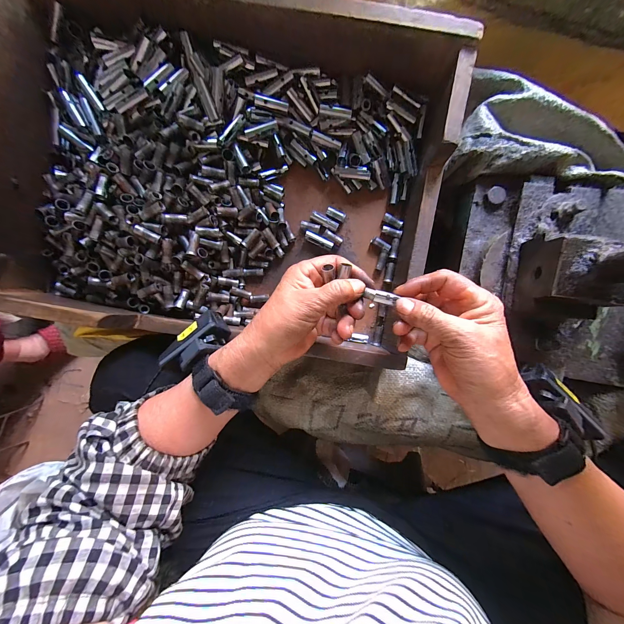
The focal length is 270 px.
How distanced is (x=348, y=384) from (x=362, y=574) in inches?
6.97

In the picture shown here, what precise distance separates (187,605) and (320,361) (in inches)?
9.77

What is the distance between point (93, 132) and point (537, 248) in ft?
1.53

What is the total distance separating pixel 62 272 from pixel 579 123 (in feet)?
1.92

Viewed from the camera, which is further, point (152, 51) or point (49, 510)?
point (152, 51)

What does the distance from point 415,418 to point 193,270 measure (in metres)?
0.33

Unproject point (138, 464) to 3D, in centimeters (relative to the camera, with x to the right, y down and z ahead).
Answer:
(-15.5, 13.6, 23.6)

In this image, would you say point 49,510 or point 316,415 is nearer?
point 49,510

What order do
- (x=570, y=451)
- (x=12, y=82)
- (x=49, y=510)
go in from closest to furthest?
(x=570, y=451) → (x=49, y=510) → (x=12, y=82)

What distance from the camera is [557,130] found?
11.01 inches

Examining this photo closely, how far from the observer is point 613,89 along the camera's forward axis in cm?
39.6

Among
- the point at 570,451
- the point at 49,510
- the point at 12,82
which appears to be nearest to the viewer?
the point at 570,451

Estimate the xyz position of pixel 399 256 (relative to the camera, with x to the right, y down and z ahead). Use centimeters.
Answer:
(10.8, -7.0, 33.0)

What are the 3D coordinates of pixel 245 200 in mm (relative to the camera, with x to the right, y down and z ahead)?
(-77, -129, 308)

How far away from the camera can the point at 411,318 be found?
226 millimetres

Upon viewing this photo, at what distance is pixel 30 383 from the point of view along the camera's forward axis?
0.92 meters

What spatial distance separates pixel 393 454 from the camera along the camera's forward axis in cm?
75.9

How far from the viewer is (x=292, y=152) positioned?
12.61 inches

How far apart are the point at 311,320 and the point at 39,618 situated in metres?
0.26

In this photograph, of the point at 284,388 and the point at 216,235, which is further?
the point at 284,388

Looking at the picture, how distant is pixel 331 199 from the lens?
335 mm

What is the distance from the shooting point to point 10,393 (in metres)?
0.90

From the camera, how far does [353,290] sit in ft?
0.75
